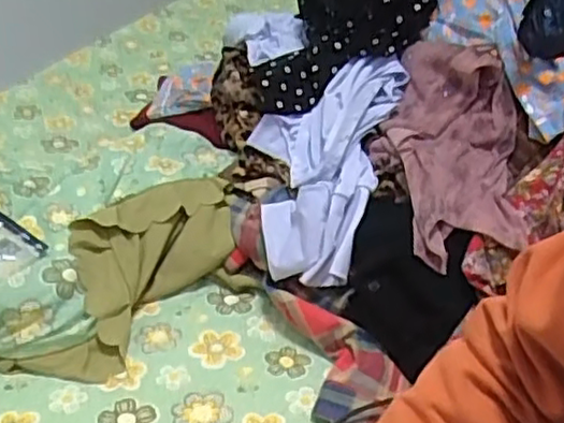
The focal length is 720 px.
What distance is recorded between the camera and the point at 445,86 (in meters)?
0.84

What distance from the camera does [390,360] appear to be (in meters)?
0.73

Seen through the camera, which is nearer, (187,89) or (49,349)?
(49,349)

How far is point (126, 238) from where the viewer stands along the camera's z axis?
0.84 metres

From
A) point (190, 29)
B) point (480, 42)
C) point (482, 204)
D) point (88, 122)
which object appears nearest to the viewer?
point (482, 204)

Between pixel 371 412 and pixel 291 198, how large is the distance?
269 millimetres

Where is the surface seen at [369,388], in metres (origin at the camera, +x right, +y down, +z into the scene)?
(0.085, 0.173, 0.700)

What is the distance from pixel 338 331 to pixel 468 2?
43.6 cm

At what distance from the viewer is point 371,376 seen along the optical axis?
712 mm

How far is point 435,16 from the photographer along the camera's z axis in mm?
879

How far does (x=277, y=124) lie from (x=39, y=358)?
39.8 cm

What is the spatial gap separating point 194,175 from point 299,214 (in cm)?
20.6

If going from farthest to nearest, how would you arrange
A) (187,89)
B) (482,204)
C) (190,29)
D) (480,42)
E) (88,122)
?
(190,29), (88,122), (187,89), (480,42), (482,204)

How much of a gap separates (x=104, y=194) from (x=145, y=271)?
125mm

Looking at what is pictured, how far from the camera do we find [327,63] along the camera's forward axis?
0.91 m

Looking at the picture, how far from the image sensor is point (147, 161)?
0.94 m

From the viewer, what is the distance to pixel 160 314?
0.83 meters

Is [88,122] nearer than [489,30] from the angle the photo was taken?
No

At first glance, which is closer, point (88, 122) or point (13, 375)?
point (13, 375)

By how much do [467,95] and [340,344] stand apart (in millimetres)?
322

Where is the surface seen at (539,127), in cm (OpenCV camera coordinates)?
(28.9, -9.5, 79.6)

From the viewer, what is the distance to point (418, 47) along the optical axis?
0.88m

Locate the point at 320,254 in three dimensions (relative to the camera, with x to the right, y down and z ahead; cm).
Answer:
(4.2, 4.7, 77.6)
